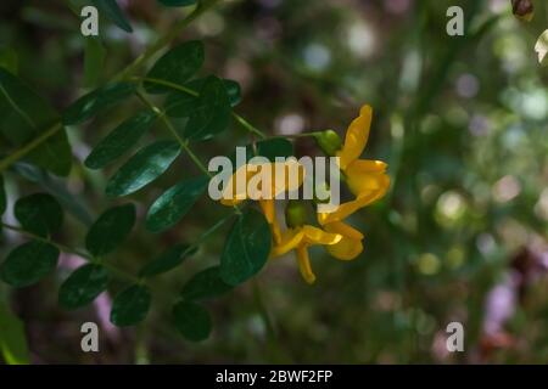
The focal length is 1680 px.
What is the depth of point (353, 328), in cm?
52.4
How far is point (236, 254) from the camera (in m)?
0.338
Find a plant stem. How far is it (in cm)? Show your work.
Pixel: (174, 133)
Edge pixels: (140, 91), (211, 176)
Span in the image = sqrt((211 - 140)**2 + (176 - 91)**2) = 111 px
Actual span ~ 2.3 cm
Depth = focal length * actual span / span in the image = 1680 * 2.3 / 111 = 34.8 cm
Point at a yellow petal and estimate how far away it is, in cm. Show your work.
Pixel: (263, 181)
Edge pixels: (223, 192), (305, 169)
Span in the image = sqrt((305 - 223)**2 + (192 - 169)**2) = 85 px
Actual span ~ 1.7 cm
Depth = focal length * actual span / span in the image = 1680 * 1.7 / 85 = 33.6 cm
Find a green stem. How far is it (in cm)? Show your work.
Pixel: (196, 94)
Edge pixels: (132, 77), (266, 135)
Span in the image = sqrt((266 - 132)**2 + (135 - 77)**2) = 146 px
Actual span ~ 3.0 cm
Depth = focal length * actual span / span in the image = 1680 * 3.0 / 146 = 34.5 cm
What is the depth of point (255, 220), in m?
0.341
